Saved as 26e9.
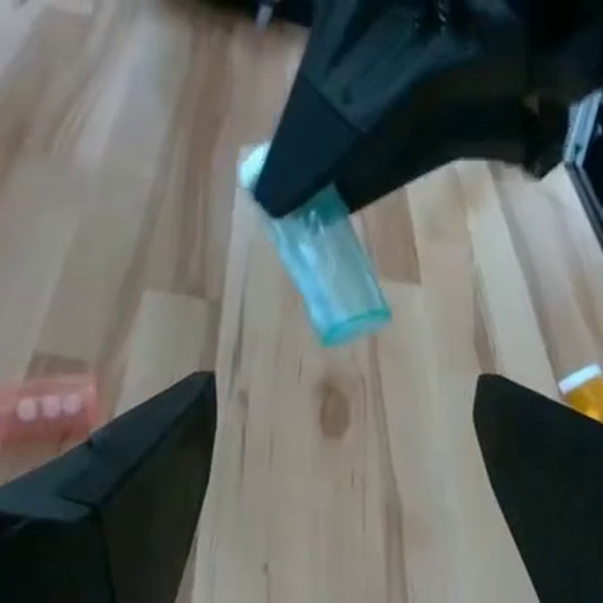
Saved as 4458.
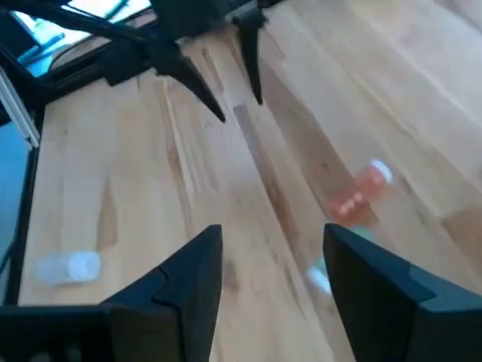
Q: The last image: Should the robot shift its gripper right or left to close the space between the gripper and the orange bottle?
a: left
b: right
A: b
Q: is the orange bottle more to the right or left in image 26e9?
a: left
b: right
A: a
